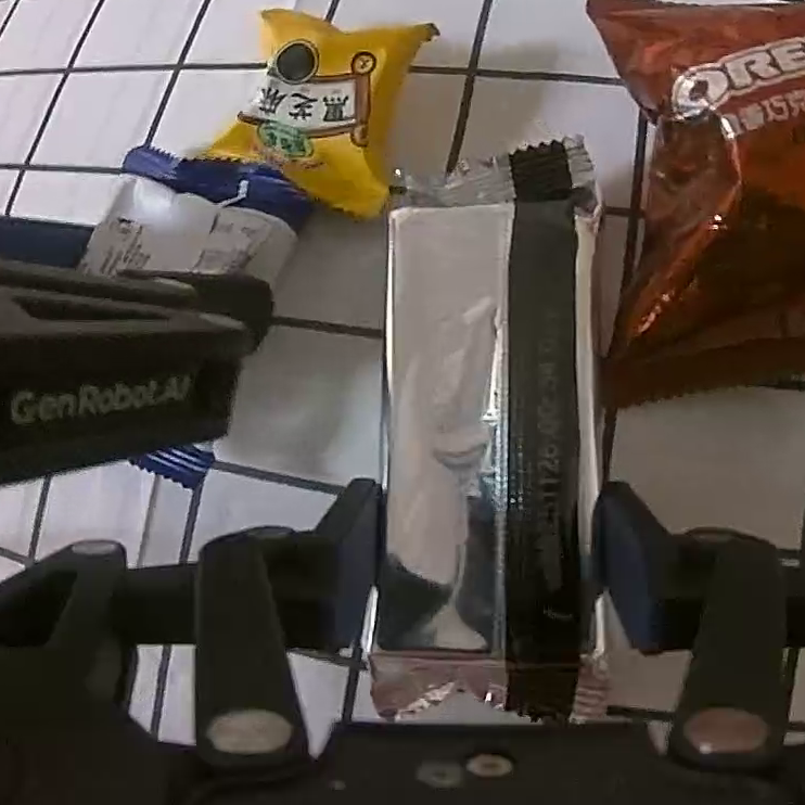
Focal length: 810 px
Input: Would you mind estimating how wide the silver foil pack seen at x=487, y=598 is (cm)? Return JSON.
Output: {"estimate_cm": 3.7}
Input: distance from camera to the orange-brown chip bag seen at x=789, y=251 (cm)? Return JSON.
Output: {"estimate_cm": 14.7}
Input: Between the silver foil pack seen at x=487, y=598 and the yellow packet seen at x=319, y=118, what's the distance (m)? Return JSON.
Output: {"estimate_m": 0.119}
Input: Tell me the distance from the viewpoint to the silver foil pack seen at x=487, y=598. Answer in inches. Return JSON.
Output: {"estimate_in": 5.1}
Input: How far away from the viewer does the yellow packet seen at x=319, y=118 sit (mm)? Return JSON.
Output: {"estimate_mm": 189}
